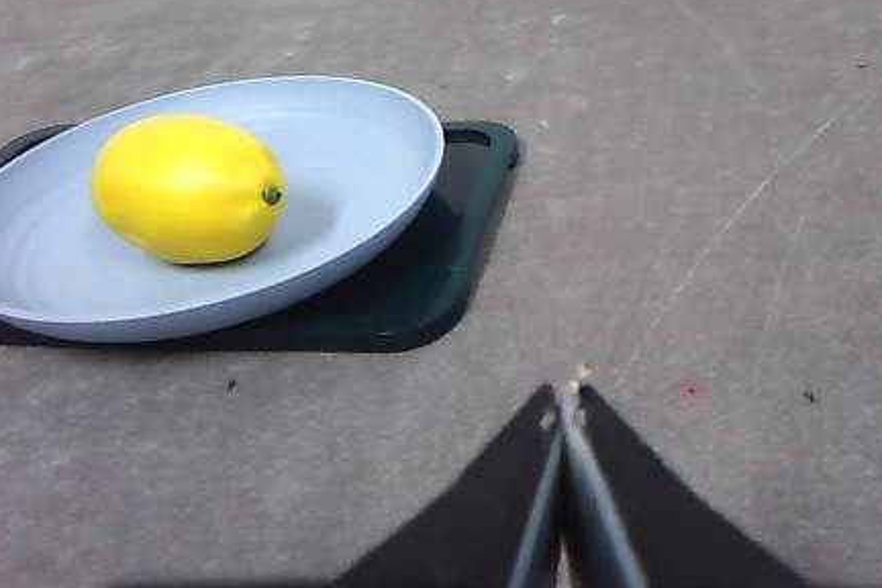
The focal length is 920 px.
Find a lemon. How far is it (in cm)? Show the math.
Position in the image: (188, 186)
Endpoints: (90, 188), (282, 188)
Apparent size = 282 − 90 = 192 px
Physical size ≈ 7.2 cm
Depth = focal length × physical size / apparent size = 920 × 7.2 / 192 = 34.5 cm
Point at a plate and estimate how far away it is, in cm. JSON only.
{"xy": [29, 254], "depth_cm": 38.1}
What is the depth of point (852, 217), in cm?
37.4
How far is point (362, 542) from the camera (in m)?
0.263
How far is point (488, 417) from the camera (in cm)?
30.0
